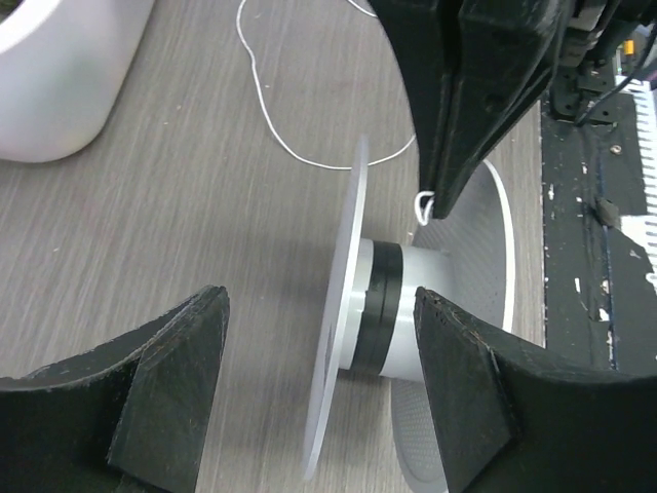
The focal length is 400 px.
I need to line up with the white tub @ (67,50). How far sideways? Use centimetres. 18.7 centimetres left.
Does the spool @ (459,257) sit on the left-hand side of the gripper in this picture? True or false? False.
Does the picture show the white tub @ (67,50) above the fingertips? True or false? True.
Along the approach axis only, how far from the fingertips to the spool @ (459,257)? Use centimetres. 5.4 centimetres forward.
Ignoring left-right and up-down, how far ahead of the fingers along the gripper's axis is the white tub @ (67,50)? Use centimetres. Estimated 21.8 centimetres.
